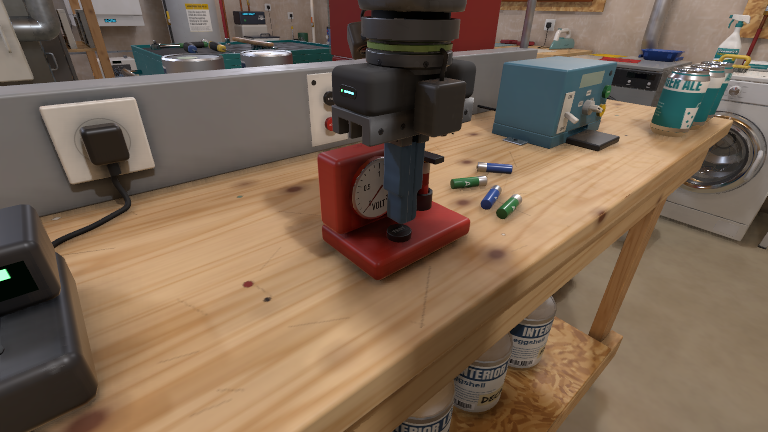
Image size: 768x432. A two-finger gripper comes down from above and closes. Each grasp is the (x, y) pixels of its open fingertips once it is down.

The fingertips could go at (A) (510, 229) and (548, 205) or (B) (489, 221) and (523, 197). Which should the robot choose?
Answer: B

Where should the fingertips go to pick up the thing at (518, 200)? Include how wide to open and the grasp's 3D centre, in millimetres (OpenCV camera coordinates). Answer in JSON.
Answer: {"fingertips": [[492, 220], [525, 199]], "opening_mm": 77, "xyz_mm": [149, -8, 444]}

